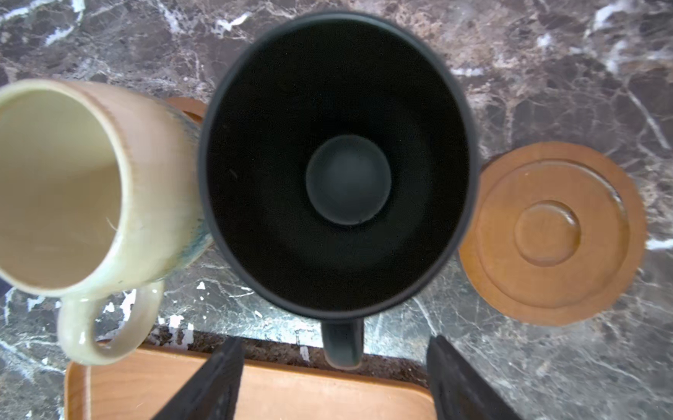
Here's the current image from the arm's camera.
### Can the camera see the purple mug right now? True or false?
false

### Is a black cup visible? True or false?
true

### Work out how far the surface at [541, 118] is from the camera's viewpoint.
around 17.1 cm

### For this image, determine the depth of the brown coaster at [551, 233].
around 16.8 cm

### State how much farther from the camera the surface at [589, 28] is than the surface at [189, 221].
around 3.7 cm

